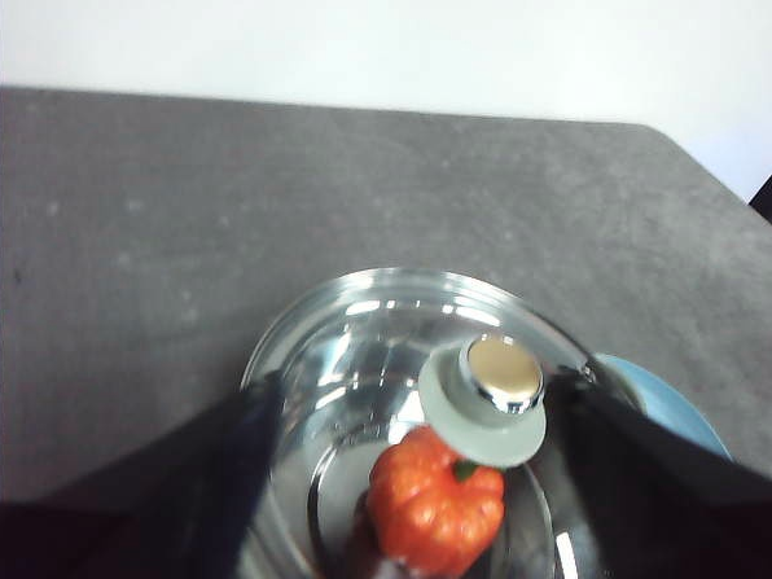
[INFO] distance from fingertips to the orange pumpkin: 205 mm
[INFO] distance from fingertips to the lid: 246 mm
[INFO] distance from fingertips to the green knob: 144 mm
